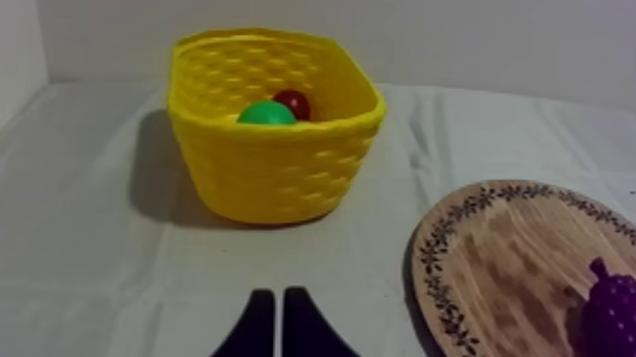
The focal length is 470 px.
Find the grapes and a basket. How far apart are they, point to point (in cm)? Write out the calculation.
Grapes: at (622, 337), depth: about 27.7 cm
Basket: at (273, 167), depth: about 38.4 cm
Gap across the image: about 30.7 cm
Depth gap = 38.4 - 27.7 = 10.7 cm
Distance = sqrt(gap across the image^2 + depth gap^2) = sqrt(30.7^2 + 10.7^2) = 32.5 cm
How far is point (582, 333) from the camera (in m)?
0.320
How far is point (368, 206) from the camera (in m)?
0.461
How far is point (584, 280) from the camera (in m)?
0.371
